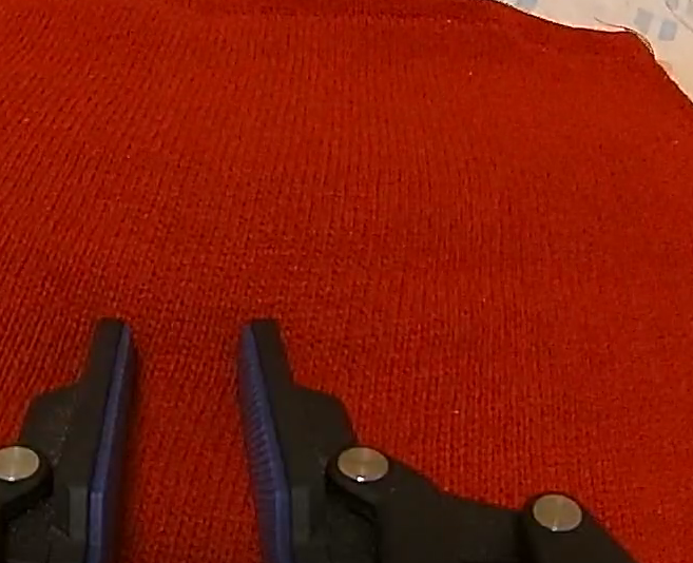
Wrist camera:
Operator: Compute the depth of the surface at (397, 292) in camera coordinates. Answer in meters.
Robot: 0.128
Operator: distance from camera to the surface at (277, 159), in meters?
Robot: 0.146
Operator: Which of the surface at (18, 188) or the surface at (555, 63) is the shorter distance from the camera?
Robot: surface at (18, 188)
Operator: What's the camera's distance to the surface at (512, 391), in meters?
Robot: 0.118
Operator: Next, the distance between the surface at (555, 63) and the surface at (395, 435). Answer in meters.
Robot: 0.141
